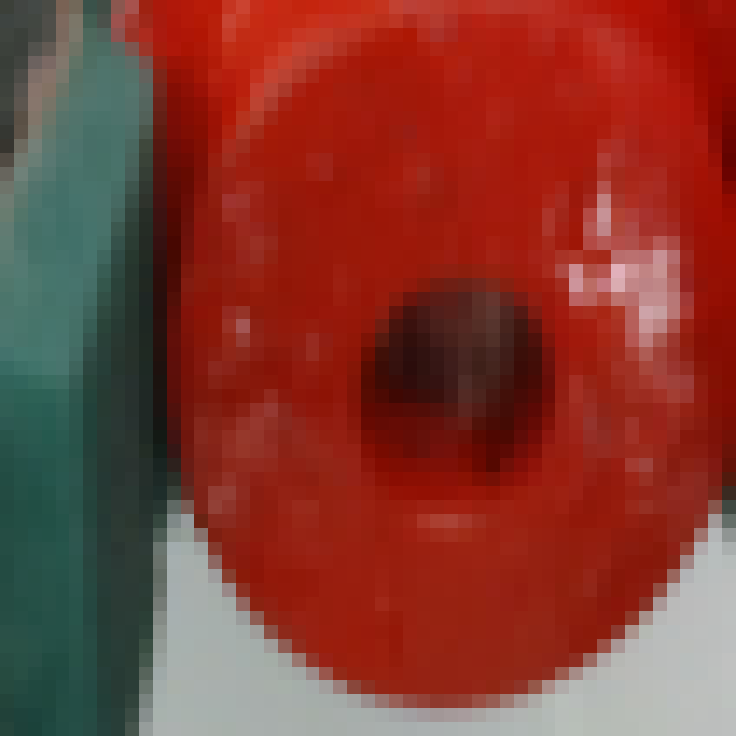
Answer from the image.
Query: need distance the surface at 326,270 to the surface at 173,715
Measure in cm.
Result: 23.5 centimeters.
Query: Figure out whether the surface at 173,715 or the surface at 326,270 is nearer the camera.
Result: The surface at 326,270.
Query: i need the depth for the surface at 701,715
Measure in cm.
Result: 30.7 centimeters.
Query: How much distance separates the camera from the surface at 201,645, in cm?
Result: 28.4 centimeters.
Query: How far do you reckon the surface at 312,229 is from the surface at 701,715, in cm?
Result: 27.3 centimeters.
